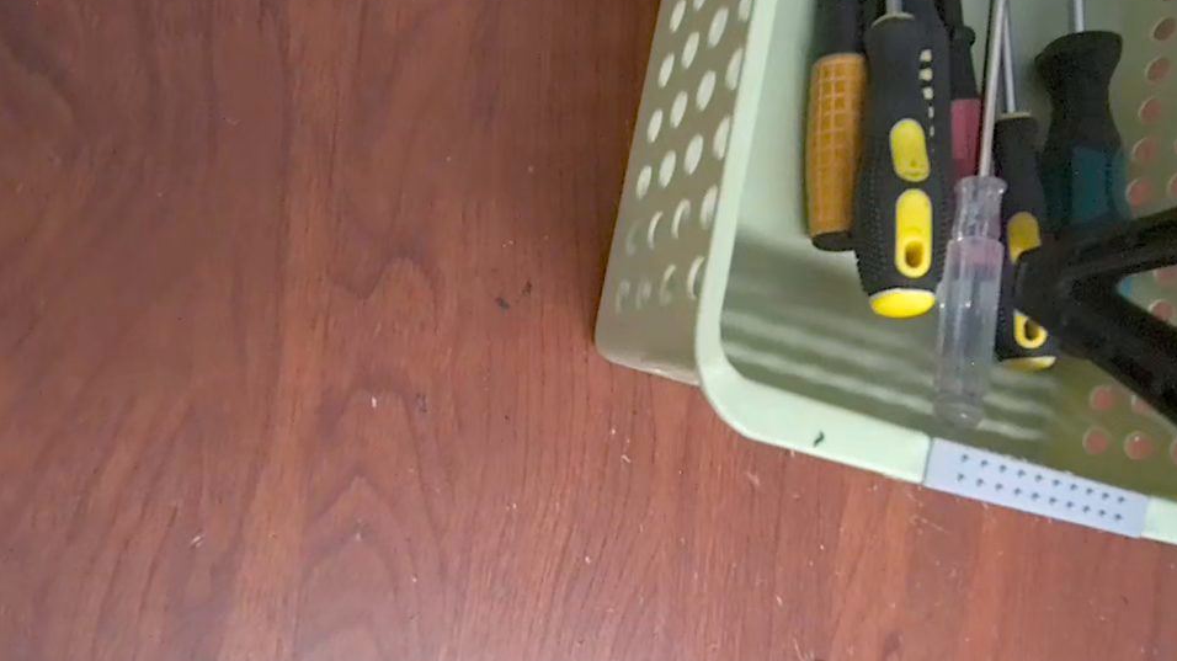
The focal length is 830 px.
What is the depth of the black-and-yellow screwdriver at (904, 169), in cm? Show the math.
Real size: about 8.9 cm
Edges: (894, 317), (915, 14)
Size in the image = sqrt((915 - 894)^2 + (317 - 14)^2) = 304 px
Depth = focal length * real size / size in the image = 830 * 8.9 / 304 = 24.3 cm
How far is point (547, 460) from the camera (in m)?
0.241
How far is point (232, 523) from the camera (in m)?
0.207
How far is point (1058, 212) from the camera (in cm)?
30.2
